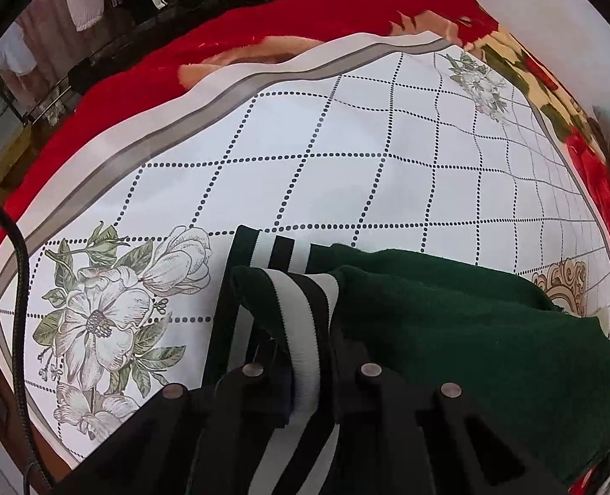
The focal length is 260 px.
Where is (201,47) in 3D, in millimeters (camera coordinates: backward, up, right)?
(-200, 213, -111)

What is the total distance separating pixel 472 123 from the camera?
24.3 centimetres

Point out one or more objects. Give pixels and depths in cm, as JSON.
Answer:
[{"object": "red floral blanket", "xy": [145, 89], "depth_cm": 17.0}, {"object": "white flower-printed sheet", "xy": [307, 153], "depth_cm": 18.9}, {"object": "green garment", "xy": [456, 324], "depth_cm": 14.9}]

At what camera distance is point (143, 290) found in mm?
145

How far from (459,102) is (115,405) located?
45.0 cm

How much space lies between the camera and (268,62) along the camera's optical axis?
0.700 feet

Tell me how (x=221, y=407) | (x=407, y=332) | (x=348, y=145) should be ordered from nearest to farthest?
(x=221, y=407) → (x=407, y=332) → (x=348, y=145)

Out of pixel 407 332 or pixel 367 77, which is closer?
pixel 407 332

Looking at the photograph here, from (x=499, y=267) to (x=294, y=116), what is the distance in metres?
0.23

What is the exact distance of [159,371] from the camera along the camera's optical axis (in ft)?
0.43

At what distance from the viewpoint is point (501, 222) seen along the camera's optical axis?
21.0 centimetres

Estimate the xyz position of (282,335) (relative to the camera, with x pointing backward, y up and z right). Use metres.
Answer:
(-0.093, -0.033, -0.008)

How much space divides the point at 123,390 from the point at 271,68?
28.8cm

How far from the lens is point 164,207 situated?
0.16 m

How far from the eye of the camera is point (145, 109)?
0.548 feet

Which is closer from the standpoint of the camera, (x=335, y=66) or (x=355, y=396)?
(x=355, y=396)

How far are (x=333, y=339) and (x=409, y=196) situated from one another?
146 mm

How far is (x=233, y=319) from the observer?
0.15m
